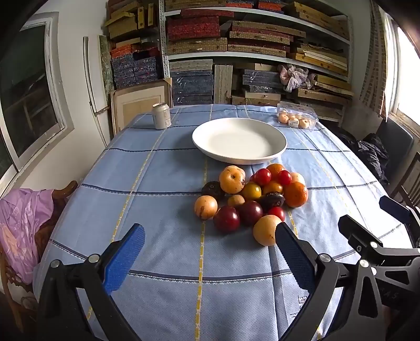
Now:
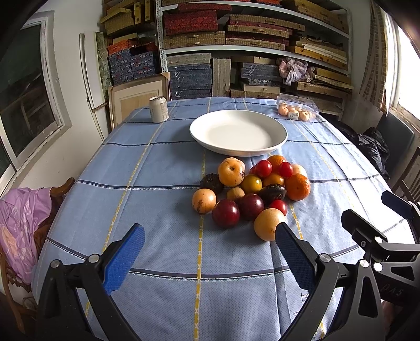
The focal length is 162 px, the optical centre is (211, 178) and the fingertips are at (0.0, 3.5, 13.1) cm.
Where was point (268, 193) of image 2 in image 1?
[267, 201]
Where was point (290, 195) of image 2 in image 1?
[289, 202]
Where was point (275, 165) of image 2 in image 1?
[274, 173]
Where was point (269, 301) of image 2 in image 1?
[267, 303]
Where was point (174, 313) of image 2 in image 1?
[177, 313]
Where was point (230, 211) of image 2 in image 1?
[231, 217]
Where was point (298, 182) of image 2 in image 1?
[296, 189]
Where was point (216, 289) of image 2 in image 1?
[217, 291]
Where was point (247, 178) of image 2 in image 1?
[248, 186]
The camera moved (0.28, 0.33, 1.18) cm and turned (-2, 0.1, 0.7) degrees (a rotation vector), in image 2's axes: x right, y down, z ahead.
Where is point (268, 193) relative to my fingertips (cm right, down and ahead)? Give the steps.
Same point in image 1: (267, 201)
Lens distortion: small
Without the rotation = (267, 201) rotated by (2, -0.1, -0.7) degrees = (267, 195)
Parallax in y = 195 − 193 = 2 px, too small to triangulate
Depth ≈ 24.2 cm
Right of the camera ≈ 8.9 cm
Down from the camera ≈ 2.4 cm
From the fingertips = (right, down, depth) − fingertips = (8.9, 2.4, 24.2) − (0.0, 3.5, 13.1) = (8.9, -1.1, 11.1) cm
Between the fingers? no
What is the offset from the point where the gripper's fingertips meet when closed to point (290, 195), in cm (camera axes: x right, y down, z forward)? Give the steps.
Same point in image 1: (289, 202)
Lens distortion: small
Without the rotation = (289, 202) rotated by (2, -0.1, -0.7) degrees = (289, 195)
Parallax in x = 289 − 290 = -1 px, too small to triangulate
Depth ≈ 25.4 cm
Right of the camera ≈ 13.8 cm
Down from the camera ≈ 2.8 cm
From the fingertips = (right, down, depth) − fingertips = (13.8, 2.8, 25.4) − (0.0, 3.5, 13.1) = (13.8, -0.7, 12.3) cm
Between the fingers? no
